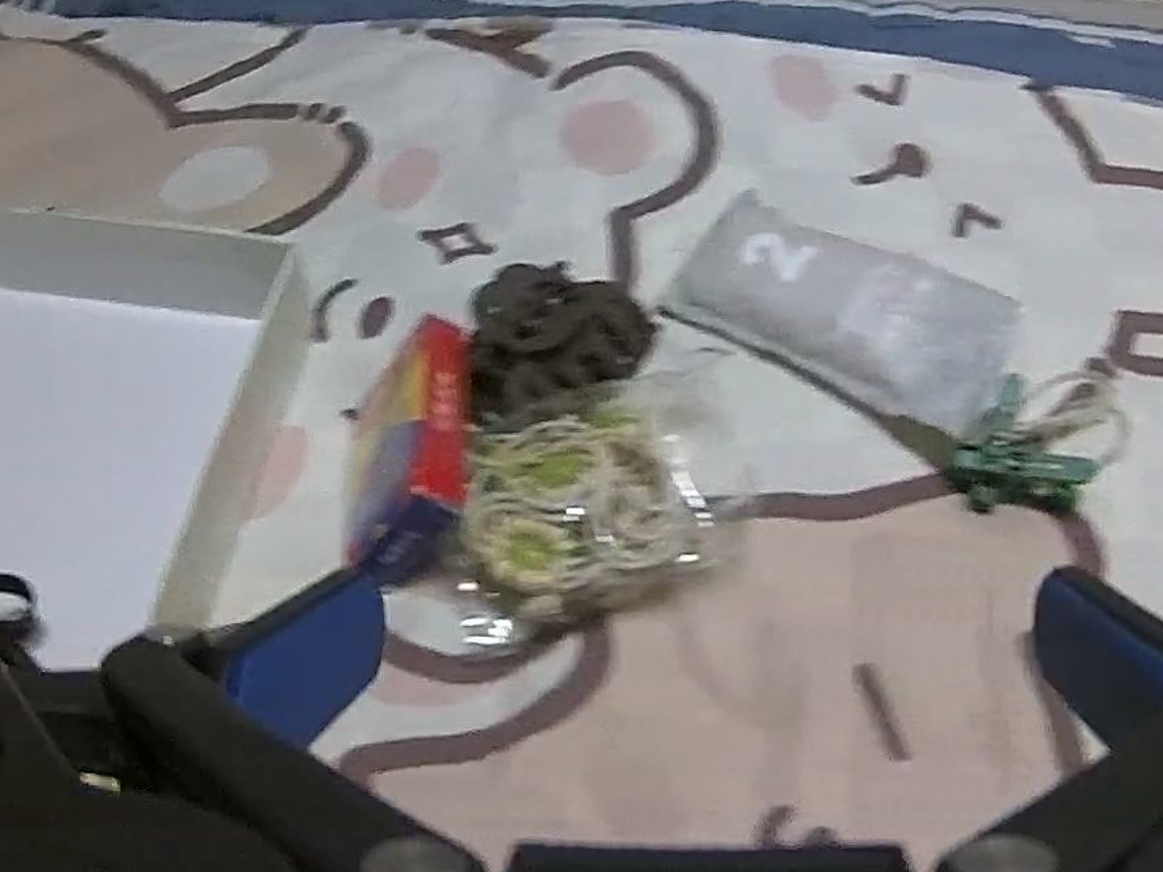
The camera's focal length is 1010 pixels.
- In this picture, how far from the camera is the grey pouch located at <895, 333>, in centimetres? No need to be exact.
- Relative to the camera, the grey pouch located at <895, 333> sits at a depth of 39 centimetres.
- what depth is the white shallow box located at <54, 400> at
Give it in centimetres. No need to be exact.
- Measured from the camera, the white shallow box located at <54, 400> is 39 centimetres away.
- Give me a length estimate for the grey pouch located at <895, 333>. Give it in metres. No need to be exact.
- Physically, the grey pouch located at <895, 333> is about 0.14 metres in length.
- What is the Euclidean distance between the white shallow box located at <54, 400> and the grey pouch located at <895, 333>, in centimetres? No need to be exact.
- The actual distance between the white shallow box located at <54, 400> and the grey pouch located at <895, 333> is close to 37 centimetres.
